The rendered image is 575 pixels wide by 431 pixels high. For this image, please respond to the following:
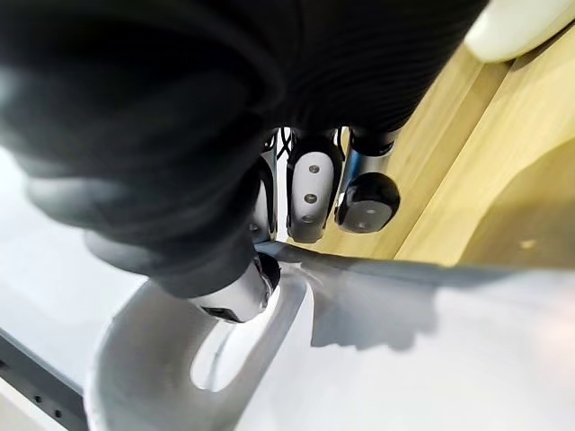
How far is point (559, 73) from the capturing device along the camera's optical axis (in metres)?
0.104

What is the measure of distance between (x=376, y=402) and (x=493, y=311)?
0.052 metres

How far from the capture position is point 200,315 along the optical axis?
16.4cm

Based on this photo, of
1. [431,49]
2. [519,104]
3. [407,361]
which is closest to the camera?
[431,49]

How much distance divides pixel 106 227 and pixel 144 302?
0.128 metres

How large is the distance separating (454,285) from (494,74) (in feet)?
0.424

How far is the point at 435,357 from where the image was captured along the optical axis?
0.089 metres

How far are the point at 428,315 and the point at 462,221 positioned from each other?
53mm

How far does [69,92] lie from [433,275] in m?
0.119

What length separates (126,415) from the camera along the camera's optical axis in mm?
138

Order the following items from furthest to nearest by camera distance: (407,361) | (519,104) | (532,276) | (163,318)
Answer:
(163,318) → (519,104) → (407,361) → (532,276)

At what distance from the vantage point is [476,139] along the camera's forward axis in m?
0.144

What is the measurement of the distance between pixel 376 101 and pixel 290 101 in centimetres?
2.2

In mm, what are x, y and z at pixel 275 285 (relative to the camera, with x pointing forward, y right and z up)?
(113, -2, -24)

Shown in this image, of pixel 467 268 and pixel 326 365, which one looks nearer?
pixel 467 268

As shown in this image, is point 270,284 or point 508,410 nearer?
point 508,410

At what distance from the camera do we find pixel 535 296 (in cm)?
6.7

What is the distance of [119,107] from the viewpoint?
38 millimetres

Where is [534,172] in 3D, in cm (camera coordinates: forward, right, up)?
(9.5, 9.1, 2.0)

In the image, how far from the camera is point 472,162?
0.450 feet

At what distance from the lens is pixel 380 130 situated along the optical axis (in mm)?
88

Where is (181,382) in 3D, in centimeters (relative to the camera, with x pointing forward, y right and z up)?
(15.3, -5.6, -8.7)

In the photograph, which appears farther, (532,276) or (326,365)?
(326,365)
